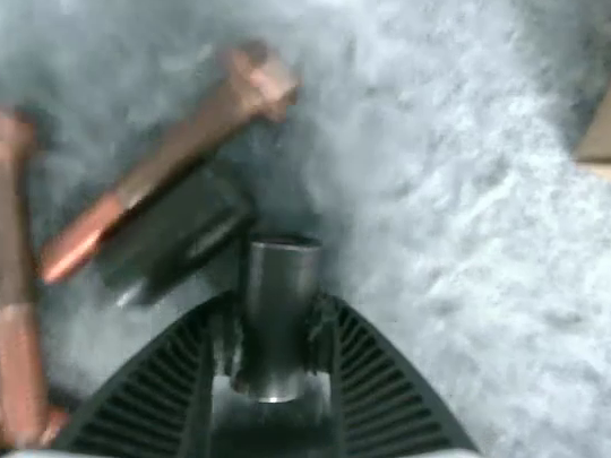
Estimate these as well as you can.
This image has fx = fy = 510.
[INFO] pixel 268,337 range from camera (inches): 4.4
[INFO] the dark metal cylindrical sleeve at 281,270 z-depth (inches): 4.3
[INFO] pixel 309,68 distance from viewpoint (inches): 4.8
